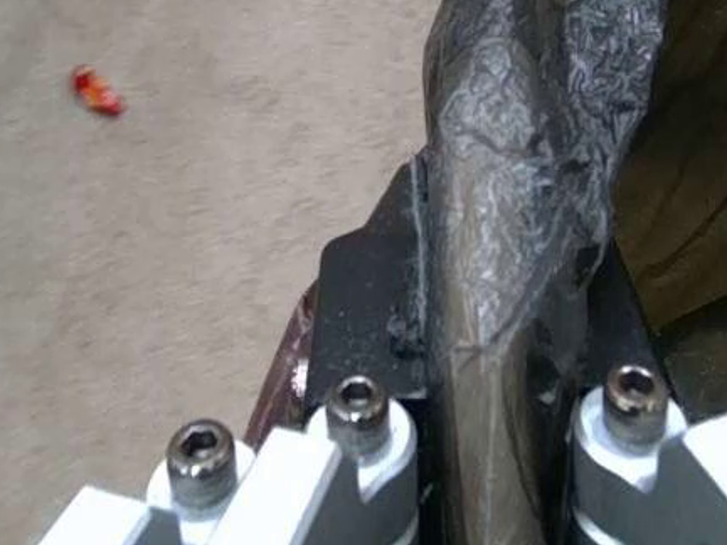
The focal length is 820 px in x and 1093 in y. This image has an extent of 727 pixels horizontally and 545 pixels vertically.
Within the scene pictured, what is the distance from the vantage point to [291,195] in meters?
0.78

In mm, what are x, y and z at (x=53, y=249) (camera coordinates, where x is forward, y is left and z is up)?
(735, 274, 16)

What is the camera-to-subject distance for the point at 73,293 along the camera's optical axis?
71.1 centimetres

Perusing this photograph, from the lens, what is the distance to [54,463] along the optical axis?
2.068 feet

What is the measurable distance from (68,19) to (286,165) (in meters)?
0.31

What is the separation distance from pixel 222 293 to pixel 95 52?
302 millimetres

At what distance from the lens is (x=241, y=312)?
0.71 metres

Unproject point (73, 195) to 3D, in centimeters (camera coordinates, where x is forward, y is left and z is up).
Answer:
(77.0, 27.0, 5.4)

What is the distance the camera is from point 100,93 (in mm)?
833

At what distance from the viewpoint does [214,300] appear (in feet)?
2.35

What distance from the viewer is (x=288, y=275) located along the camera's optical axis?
73.2 centimetres

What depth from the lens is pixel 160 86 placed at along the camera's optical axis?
85.5 cm

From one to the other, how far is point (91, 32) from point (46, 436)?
1.290 ft

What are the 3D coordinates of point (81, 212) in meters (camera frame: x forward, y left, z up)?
(0.760, 0.258, 0.042)

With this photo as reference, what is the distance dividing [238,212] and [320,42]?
21.2 centimetres

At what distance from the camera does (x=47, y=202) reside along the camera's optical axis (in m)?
0.76
